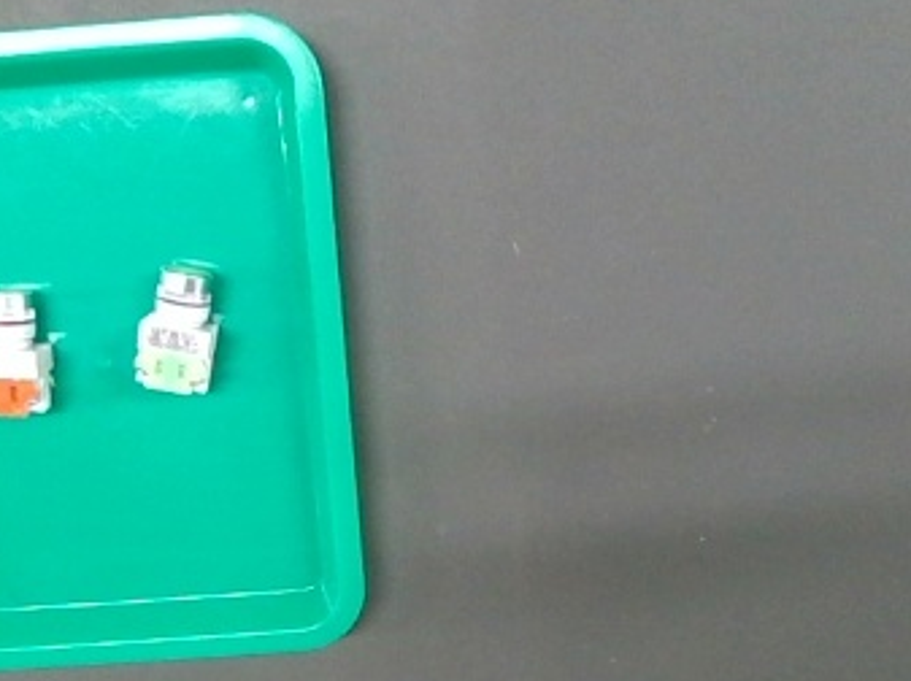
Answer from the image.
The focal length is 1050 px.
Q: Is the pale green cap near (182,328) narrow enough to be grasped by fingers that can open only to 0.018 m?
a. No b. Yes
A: a. No
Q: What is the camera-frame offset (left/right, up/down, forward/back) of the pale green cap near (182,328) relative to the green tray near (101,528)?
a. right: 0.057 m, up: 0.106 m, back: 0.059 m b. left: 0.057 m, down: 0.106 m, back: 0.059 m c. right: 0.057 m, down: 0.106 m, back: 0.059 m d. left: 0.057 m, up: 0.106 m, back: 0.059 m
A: a. right: 0.057 m, up: 0.106 m, back: 0.059 m
